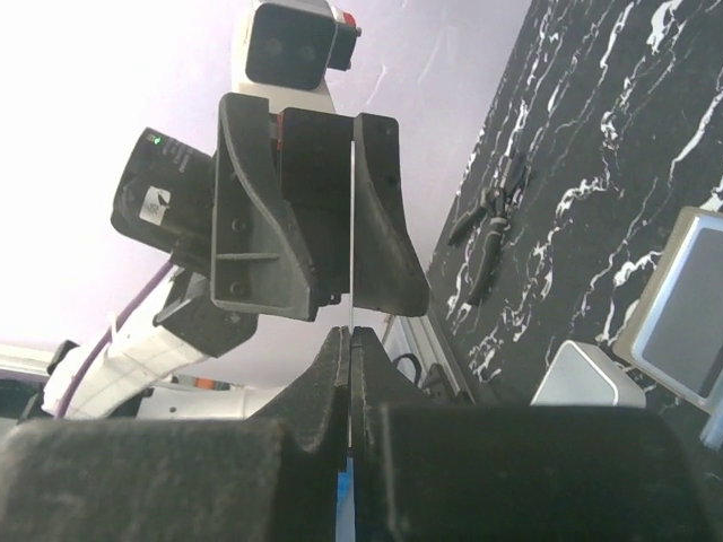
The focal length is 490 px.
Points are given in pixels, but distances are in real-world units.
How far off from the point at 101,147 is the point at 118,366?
38.4 cm

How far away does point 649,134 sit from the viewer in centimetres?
35.4

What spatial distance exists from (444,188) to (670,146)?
0.412m

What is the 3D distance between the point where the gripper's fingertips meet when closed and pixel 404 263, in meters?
0.058

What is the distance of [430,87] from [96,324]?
24.55 inches

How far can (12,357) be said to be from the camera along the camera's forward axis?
0.767m

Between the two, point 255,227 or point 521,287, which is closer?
point 255,227

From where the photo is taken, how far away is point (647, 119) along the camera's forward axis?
0.359m

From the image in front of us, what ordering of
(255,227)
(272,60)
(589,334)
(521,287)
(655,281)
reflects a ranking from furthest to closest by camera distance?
(521,287)
(589,334)
(655,281)
(272,60)
(255,227)

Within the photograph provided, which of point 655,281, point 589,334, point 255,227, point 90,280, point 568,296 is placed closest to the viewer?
point 255,227

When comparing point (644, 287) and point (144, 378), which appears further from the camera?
point (144, 378)

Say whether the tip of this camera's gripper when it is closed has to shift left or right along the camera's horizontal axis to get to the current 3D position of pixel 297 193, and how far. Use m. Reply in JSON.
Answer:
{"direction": "left", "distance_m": 0.029}

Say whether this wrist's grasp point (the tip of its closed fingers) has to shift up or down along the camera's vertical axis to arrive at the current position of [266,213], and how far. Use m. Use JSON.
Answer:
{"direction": "up", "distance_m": 0.044}

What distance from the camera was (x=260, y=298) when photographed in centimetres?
20.9

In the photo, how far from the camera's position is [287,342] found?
0.833 m

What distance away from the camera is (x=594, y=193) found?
1.303ft

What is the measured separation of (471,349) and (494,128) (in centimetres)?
27.7

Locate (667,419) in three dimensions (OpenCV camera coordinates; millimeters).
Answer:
(182, 89, 290)

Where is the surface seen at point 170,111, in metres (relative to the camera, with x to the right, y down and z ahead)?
(-0.254, -0.212, 0.647)

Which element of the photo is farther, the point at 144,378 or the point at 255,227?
the point at 144,378

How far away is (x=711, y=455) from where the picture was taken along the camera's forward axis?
10.15 inches

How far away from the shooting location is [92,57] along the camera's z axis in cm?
61.0

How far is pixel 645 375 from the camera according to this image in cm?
30.0

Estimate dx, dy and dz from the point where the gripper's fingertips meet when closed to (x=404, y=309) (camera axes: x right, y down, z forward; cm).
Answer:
(2.0, -0.5, 4.6)

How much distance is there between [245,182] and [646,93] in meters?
0.320

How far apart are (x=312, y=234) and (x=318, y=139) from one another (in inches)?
1.91

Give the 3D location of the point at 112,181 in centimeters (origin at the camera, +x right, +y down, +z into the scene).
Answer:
(-34.7, -12.5, 67.6)
